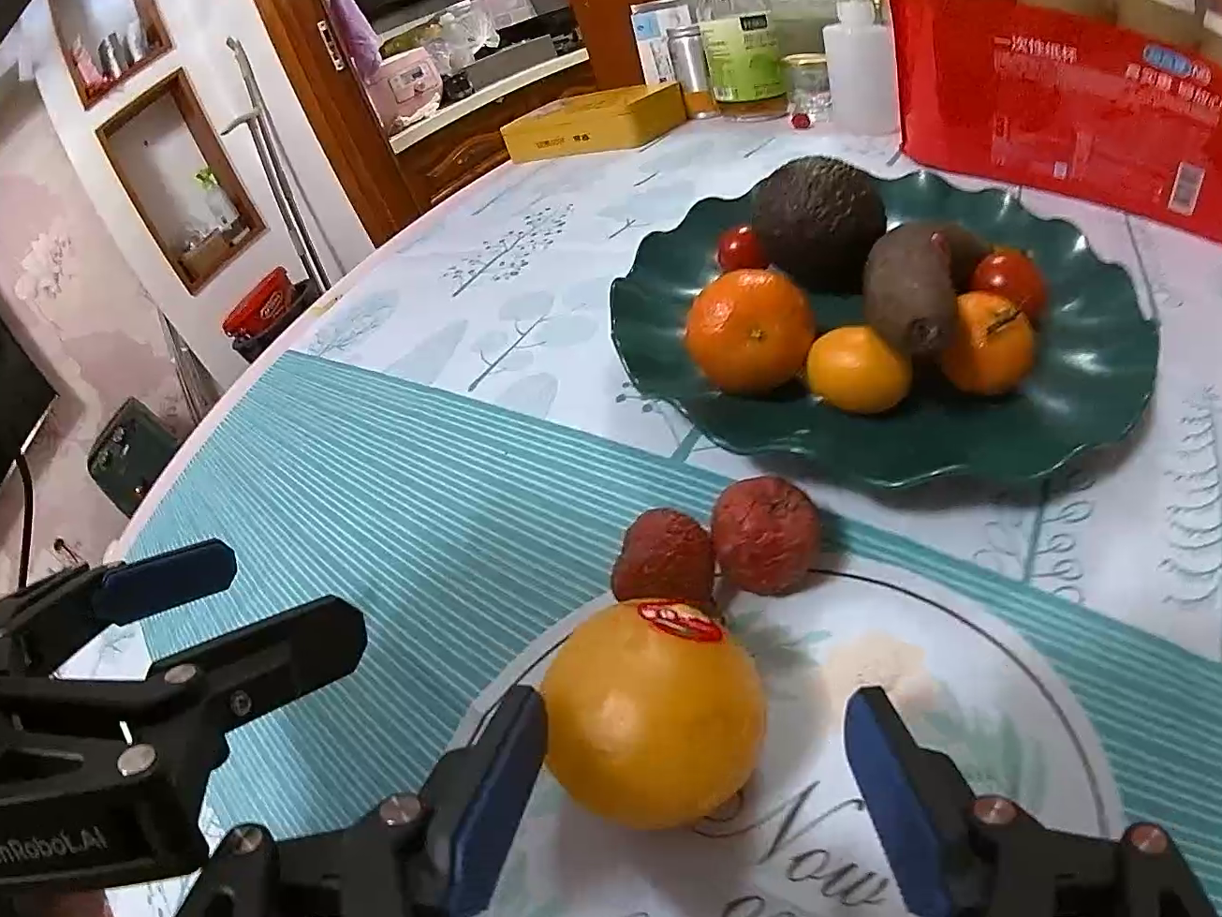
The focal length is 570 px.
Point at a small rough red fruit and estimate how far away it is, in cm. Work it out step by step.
Position in the image: (768, 528)
Endpoints: (766, 477), (766, 594)
Apparent size = 594 - 477 = 117 px
Physical size: about 3.3 cm
Depth = focal length * physical size / apparent size = 570 * 3.3 / 117 = 16.1 cm
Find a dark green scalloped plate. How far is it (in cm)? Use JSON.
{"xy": [1085, 392], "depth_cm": 17.4}
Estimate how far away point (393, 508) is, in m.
0.227
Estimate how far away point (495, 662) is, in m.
0.176
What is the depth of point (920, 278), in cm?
15.2
